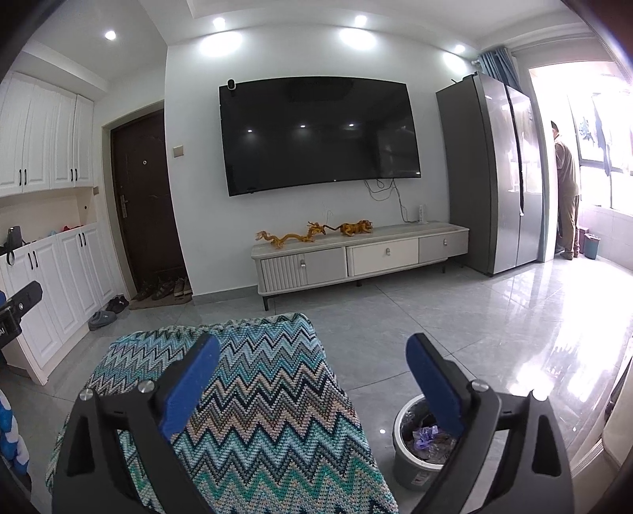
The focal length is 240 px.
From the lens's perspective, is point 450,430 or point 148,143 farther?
point 148,143

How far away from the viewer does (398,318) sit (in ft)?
4.516

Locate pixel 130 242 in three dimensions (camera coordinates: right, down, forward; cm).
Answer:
(-203.8, -27.0, 214.5)

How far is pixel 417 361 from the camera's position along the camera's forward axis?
0.099 meters

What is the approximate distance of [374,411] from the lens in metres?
0.782

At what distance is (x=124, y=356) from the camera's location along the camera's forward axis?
1.532 ft

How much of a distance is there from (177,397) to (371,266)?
1.741 m

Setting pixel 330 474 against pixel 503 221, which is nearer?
pixel 330 474

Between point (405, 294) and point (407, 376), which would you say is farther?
point (405, 294)

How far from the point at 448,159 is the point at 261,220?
179.5 cm

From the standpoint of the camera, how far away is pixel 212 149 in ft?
5.060

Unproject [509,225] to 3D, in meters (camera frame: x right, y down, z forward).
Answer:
(1.644, -0.342, 1.523)

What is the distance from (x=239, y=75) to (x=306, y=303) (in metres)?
1.847

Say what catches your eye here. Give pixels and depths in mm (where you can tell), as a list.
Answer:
- trash bin (411, 455): 372 mm
- grey refrigerator (490, 174): 1427 mm
- long low cabinet (360, 252): 1696 mm
- dark television (320, 131): 1592 mm
- person (568, 190)
- tiled floor (455, 327): 1173 mm

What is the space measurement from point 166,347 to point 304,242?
4.290ft

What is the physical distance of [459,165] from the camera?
1.755m

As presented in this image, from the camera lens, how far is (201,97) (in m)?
1.391

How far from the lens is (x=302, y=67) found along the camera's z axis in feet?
4.739
